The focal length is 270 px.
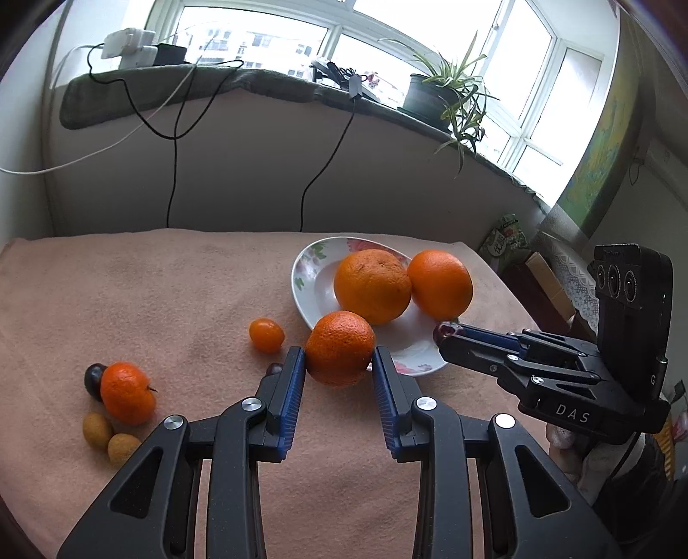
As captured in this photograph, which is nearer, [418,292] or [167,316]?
[167,316]

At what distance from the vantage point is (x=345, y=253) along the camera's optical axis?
29.7 cm

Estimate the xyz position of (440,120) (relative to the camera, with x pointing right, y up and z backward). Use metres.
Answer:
(0.233, 0.378, -0.484)

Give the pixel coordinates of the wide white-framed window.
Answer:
[345, 38]

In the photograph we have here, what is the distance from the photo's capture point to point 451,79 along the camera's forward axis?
384mm

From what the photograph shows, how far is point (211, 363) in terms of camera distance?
0.176m

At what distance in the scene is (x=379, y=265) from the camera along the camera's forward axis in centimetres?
22.8

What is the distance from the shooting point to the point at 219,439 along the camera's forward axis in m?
0.060

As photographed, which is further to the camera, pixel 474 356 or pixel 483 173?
pixel 483 173

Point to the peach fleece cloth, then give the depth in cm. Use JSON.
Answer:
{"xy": [151, 292], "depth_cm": 19.5}

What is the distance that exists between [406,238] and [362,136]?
19.8 centimetres

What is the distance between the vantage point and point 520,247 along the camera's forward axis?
73.6cm

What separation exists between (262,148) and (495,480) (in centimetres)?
44.3

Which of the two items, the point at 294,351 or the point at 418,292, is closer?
the point at 294,351

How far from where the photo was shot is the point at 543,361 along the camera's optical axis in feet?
0.482

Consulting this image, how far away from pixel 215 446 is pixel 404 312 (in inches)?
9.72

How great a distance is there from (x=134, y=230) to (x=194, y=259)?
0.239 m

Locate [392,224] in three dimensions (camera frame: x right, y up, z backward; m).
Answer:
(0.127, 0.145, -0.599)

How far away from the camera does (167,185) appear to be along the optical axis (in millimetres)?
328
